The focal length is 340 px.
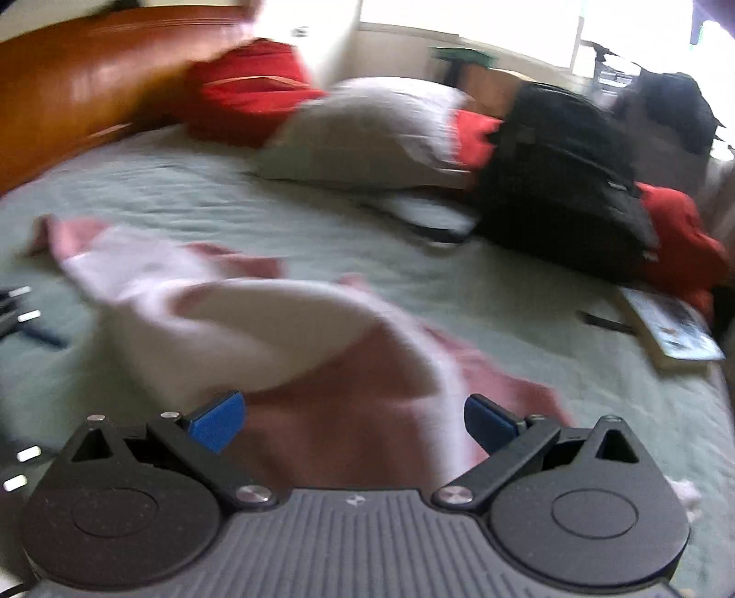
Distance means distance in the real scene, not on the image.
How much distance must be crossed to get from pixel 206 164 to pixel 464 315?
0.68 metres

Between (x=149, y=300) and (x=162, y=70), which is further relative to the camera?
(x=162, y=70)

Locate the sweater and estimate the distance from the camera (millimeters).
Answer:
(275, 331), 225 millimeters

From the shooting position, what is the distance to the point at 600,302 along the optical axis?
47.6 centimetres

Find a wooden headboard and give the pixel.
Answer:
(92, 77)

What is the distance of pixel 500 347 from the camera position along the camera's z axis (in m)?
0.36

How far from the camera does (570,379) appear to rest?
33.7 centimetres

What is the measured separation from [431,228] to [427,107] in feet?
1.27

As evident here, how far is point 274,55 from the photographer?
95.4 cm

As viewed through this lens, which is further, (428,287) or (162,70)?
(162,70)

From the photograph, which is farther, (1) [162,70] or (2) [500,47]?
(2) [500,47]

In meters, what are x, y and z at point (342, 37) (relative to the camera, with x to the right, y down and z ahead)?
(-0.099, -2.032, 1.882)

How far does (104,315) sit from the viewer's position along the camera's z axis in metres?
0.32

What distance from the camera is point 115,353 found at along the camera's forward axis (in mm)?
288

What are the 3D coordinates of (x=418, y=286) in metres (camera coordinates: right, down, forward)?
(0.081, -0.037, 0.434)

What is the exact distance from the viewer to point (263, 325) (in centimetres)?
22.8

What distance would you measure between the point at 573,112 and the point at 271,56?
3.385 ft

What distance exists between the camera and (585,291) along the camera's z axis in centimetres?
48.8

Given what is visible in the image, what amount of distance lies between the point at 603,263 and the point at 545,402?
362mm
